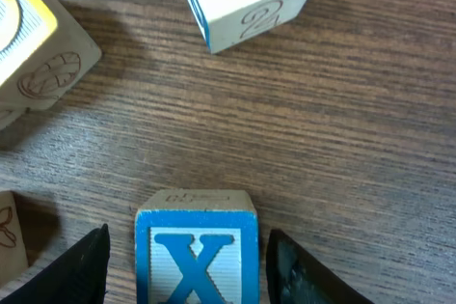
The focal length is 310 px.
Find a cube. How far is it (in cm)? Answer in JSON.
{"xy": [196, 223], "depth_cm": 7.3}
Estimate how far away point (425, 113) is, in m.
0.096
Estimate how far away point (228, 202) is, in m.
0.082
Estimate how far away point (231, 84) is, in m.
0.103
